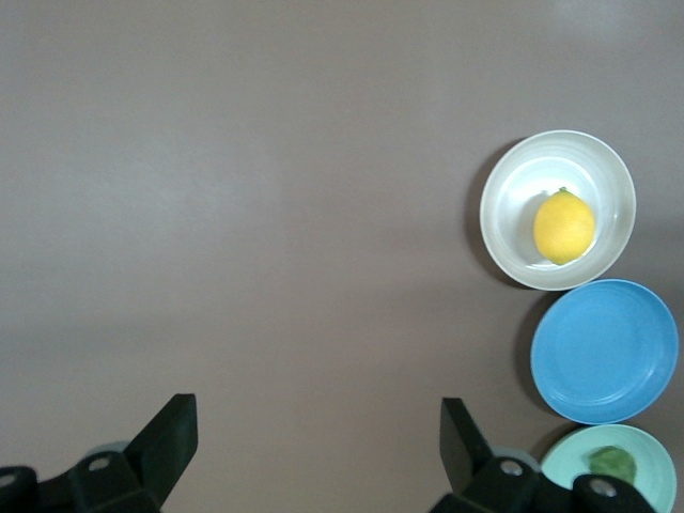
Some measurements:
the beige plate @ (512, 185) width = 0.197 meters
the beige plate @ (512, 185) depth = 0.521 meters
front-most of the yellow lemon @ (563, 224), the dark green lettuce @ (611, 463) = The yellow lemon
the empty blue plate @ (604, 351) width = 0.198 meters
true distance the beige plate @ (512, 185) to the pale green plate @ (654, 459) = 0.431 meters
